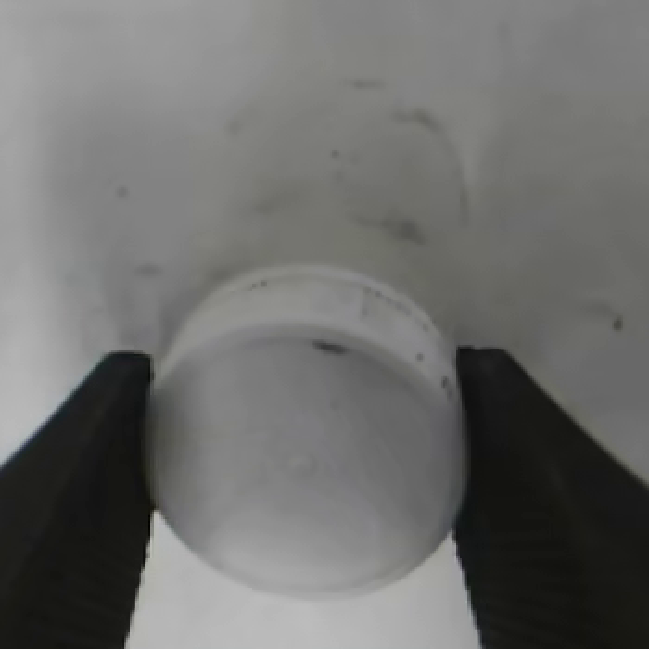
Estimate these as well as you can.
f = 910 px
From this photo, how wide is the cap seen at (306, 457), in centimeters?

About 3.6 cm across.

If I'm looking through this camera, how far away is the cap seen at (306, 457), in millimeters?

Roughly 103 mm from the viewpoint.

